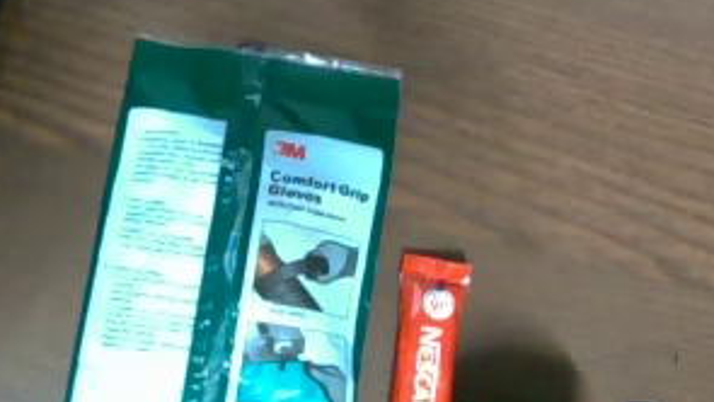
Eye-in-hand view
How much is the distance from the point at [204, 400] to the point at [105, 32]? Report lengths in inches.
Approx. 7.6 in
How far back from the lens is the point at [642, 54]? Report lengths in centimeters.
Approx. 44.3 cm
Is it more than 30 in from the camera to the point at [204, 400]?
No
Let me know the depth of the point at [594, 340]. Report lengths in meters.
Approx. 0.404 m
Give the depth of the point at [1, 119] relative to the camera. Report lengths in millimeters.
Approx. 375 mm
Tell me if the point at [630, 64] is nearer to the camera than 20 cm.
No
